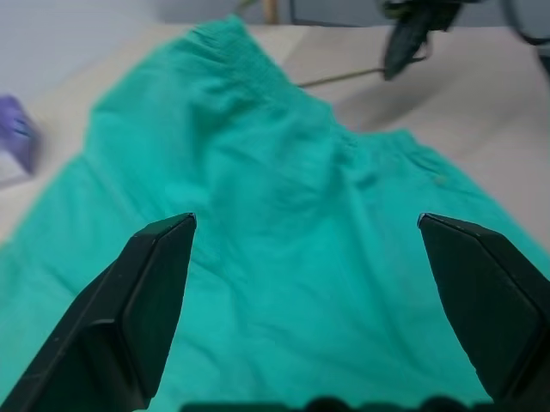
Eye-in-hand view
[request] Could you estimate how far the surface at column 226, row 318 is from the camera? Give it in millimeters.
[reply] 243 mm
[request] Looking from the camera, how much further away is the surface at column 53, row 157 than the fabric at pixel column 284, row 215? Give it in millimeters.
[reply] 167 mm
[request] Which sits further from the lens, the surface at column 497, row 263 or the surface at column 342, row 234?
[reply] The surface at column 342, row 234
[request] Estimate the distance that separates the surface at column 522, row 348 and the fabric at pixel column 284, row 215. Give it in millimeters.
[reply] 230 mm
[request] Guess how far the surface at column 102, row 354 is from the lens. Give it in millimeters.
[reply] 60 mm
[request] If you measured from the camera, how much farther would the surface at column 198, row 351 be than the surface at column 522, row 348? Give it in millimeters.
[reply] 165 mm
